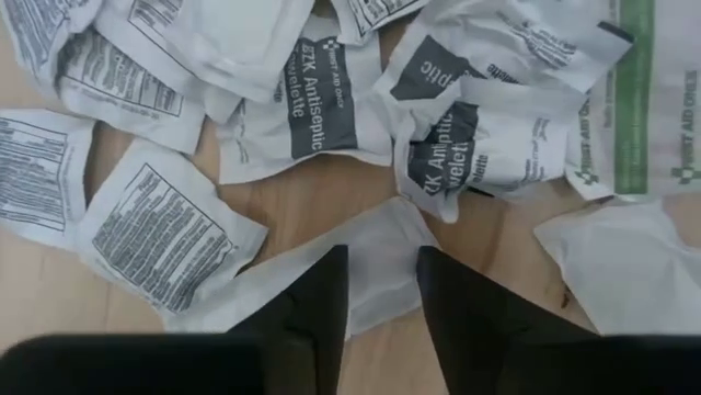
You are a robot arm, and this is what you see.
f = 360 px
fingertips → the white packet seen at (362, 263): 0.017 meters
